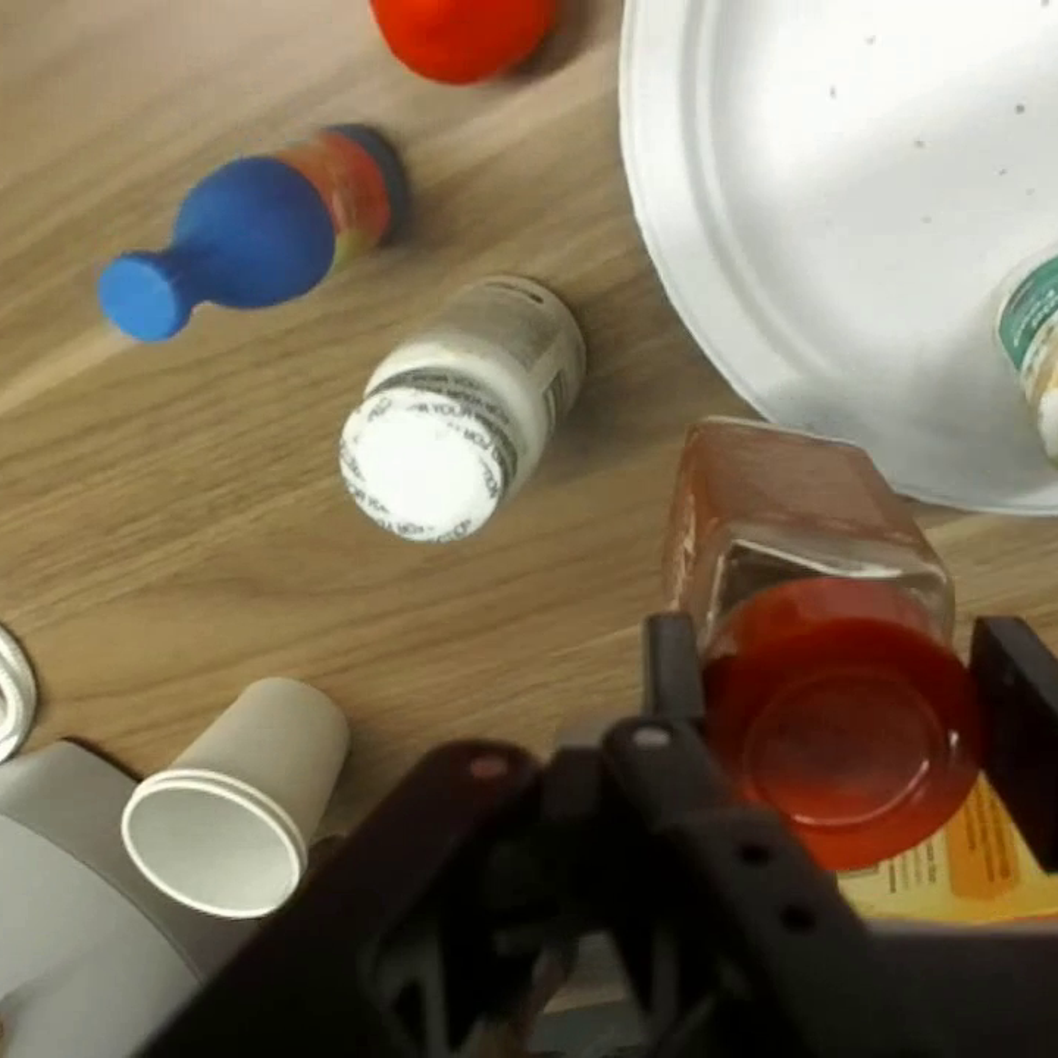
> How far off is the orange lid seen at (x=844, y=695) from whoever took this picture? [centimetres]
15.3 centimetres.
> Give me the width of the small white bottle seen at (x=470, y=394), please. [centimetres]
4.3 centimetres.
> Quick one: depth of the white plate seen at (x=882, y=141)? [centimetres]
27.7 centimetres.
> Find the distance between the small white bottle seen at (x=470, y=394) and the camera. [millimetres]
247 millimetres.
